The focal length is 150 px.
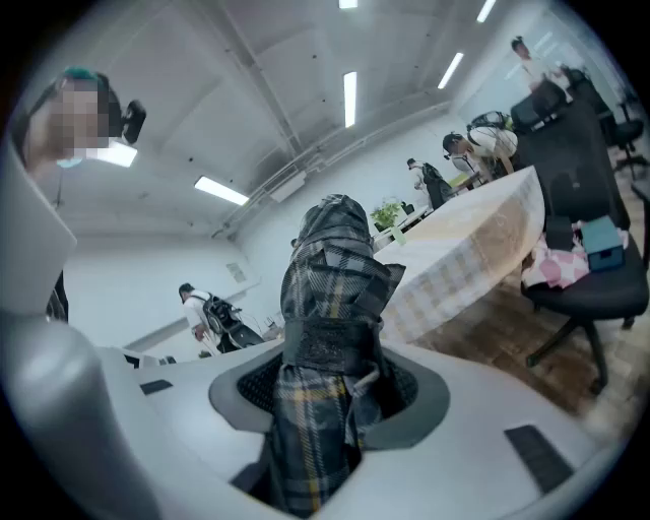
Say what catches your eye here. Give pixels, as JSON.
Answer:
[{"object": "umbrella", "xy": [332, 296]}]

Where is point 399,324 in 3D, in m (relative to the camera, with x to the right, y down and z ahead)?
(0.238, 0.210, 0.469)

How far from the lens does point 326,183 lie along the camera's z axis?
140.50 inches

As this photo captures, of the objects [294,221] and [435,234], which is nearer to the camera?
[435,234]

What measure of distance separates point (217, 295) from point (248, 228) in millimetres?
2054

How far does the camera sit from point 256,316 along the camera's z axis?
329.8cm

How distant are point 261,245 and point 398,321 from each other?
4.104m

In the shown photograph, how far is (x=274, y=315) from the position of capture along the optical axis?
3.864 meters

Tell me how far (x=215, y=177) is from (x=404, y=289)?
3386 mm

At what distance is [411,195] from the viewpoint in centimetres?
331.6

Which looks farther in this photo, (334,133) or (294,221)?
(294,221)

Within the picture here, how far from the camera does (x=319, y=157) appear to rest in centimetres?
302.6

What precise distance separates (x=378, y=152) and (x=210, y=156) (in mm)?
3607

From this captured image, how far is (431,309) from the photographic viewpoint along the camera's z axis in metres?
0.450

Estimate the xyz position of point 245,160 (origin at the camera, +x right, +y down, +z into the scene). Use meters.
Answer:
(-1.602, -1.943, 2.432)

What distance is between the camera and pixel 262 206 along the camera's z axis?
3.754 m

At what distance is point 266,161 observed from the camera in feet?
9.249

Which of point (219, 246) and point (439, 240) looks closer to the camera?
point (439, 240)
